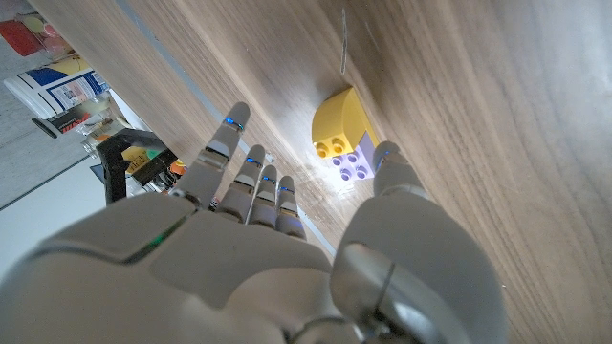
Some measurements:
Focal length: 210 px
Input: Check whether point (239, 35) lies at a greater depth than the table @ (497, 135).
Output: Yes
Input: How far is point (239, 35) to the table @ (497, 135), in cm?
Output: Close to 21.0 cm.
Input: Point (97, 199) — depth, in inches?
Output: 67.3 in from the camera.
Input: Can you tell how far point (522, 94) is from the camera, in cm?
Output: Estimated at 11.7 cm.
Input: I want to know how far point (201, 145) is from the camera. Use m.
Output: Somewhere near 0.373 m.
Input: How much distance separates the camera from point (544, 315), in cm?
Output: 20.9 cm or so.
